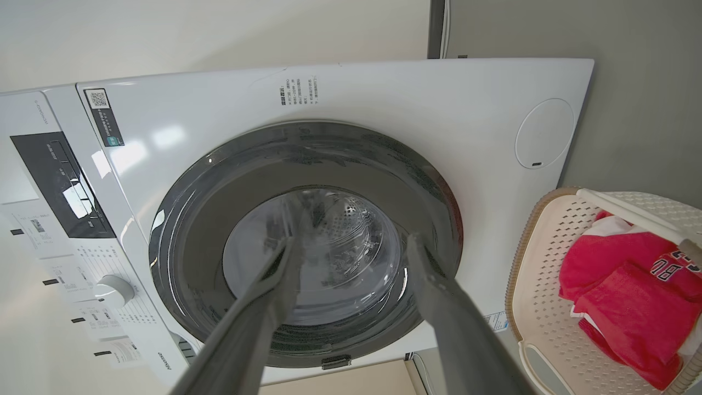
> depth from camera for pixel (x=249, y=129)
Reply in plain English.
Roughly 315 mm.
> How much is the distance from pixel (x=246, y=178) to pixel (x=248, y=129)? Reply in plain English.
roughly 58 mm
> Pixel (x=246, y=178) is how far from the camera? Reply in plain English.
Approximately 304 mm.
> How far away from the viewer does pixel (x=384, y=139) sit? Reply in plain English.
Its depth is about 300 mm.
> Tell me the distance from the viewpoint to pixel (x=346, y=182). Reply in plain English.
I'd say 315 mm.
> Tell me how far into the scene pixel (x=248, y=129) sits, measured from the camera. Reply in plain English.
Somewhere near 315 mm.
> Measure pixel (x=384, y=139) to pixel (x=249, y=129), straight line. Reply in plain English.
That's roughly 157 mm.
